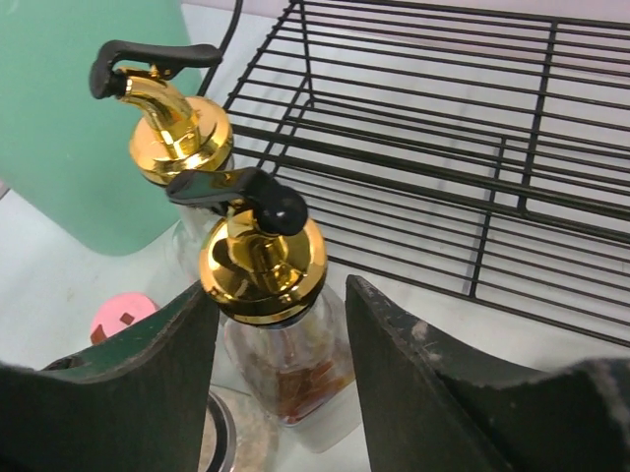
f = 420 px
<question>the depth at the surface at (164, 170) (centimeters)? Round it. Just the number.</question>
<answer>14</answer>
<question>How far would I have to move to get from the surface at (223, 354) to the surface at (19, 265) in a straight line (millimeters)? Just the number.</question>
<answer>256</answer>
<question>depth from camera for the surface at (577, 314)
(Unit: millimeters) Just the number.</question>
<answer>361</answer>
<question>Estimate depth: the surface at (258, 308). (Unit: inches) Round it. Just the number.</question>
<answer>4</answer>
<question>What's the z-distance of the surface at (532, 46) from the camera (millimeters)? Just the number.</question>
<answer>501</answer>
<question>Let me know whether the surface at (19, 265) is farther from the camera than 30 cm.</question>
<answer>Yes</answer>
